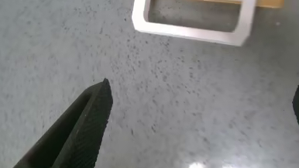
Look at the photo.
- How far is the handle at pixel 193,14 from where the picture was taken in mm?
- roughly 336 mm
- How far is point 126,24 from where the picture was taken in mm?
- roughly 374 mm
- How far is point 181,72 from where the picture was taken in mm?
- roughly 339 mm
- How far is point 78,34 from where the picture was taken in mm?
- roughly 405 mm
- How far is point 276,65 from where the picture was taken in mm?
- roughly 293 mm
- How far is point 122,148 from where the picture was taken in mm?
- roughly 369 mm
- Tell me the distance from the viewpoint to point 175,8. I need it in mm.
- roughly 346 mm
- How far away from the viewer does point 185,45 sit in mm?
- roughly 339 mm
